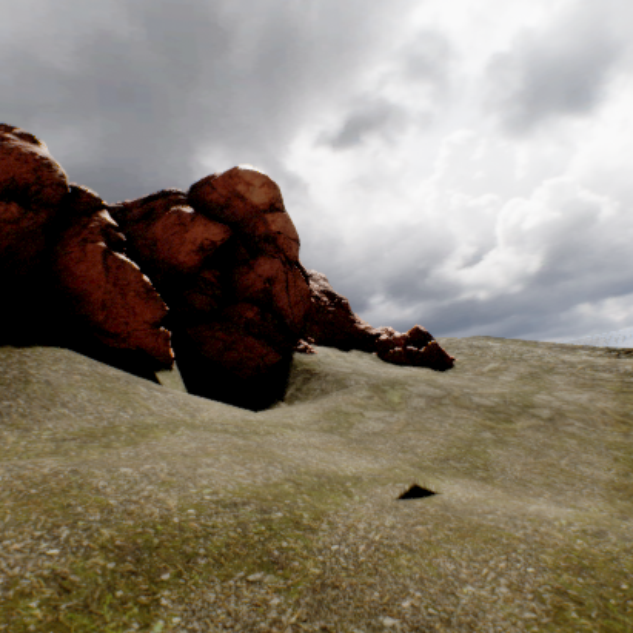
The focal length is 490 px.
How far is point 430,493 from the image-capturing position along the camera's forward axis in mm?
7435

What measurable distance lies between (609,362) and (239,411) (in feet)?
121

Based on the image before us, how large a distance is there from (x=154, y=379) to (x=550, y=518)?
28.3 feet

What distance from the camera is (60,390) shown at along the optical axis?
8.44m

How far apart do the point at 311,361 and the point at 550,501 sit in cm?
990

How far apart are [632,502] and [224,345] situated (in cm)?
1175

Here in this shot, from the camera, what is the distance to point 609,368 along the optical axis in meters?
35.8

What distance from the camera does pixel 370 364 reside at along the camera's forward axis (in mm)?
19292

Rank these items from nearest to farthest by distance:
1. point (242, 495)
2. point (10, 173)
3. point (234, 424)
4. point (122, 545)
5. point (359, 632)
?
point (359, 632) < point (122, 545) < point (242, 495) < point (234, 424) < point (10, 173)

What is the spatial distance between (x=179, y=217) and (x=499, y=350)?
114ft

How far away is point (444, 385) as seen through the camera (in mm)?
16171

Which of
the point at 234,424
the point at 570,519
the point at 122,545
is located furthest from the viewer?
the point at 234,424

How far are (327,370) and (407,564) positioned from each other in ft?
39.3

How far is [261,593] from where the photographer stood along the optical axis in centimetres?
417

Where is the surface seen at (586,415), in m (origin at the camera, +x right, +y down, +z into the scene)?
(8.28, 3.02, 14.97)

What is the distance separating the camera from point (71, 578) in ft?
13.1

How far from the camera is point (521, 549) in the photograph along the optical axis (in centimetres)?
549

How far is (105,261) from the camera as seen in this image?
468 inches

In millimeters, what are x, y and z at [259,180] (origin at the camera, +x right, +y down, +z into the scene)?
(-2376, -5717, 20649)

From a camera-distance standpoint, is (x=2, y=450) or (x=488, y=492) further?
(x=488, y=492)

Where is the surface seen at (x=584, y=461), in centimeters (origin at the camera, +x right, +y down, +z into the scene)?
(636, 342, 1161)

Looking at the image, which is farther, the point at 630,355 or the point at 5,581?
the point at 630,355

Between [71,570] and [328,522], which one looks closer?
[71,570]
